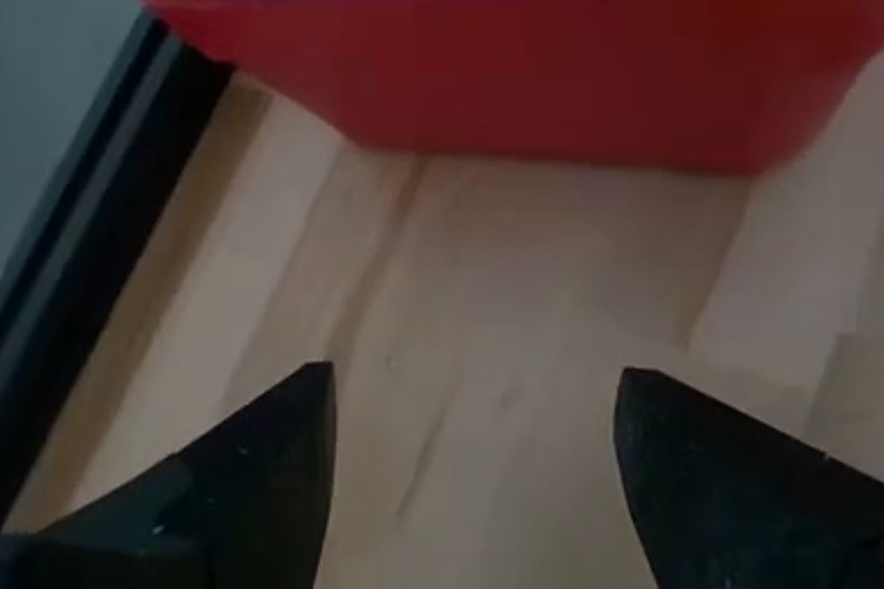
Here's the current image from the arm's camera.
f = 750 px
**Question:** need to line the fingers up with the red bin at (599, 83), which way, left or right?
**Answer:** right

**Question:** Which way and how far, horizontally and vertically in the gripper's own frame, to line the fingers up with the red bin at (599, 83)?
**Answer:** right by 1.7 cm, up by 4.4 cm

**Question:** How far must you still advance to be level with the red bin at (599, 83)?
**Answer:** 2.0 cm

